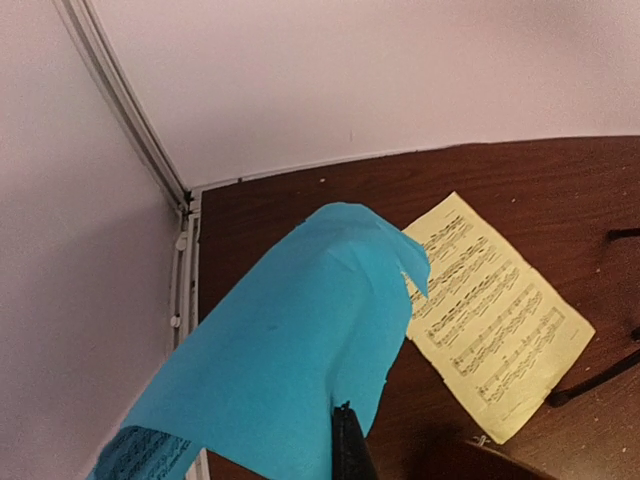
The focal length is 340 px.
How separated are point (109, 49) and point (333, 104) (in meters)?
0.325

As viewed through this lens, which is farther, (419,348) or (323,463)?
(419,348)

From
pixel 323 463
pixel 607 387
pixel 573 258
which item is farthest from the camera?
pixel 573 258

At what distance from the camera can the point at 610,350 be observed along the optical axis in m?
0.339

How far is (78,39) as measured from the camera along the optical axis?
0.269 m

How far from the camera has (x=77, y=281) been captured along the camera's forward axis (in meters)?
0.267

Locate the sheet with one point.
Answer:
(281, 370)

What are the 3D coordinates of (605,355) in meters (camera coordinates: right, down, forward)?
(0.377, 0.144, 0.337)

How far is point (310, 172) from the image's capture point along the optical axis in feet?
1.747

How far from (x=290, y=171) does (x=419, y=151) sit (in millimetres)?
221

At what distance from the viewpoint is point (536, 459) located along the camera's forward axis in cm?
28.7

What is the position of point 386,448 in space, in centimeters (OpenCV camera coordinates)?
(6.2, 21.6, 31.8)

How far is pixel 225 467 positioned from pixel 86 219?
314mm

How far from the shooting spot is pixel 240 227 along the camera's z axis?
19.12 inches

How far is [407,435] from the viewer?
32.4 cm

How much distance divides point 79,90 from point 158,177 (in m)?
0.210

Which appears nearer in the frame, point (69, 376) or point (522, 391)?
point (69, 376)

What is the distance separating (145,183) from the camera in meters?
0.445
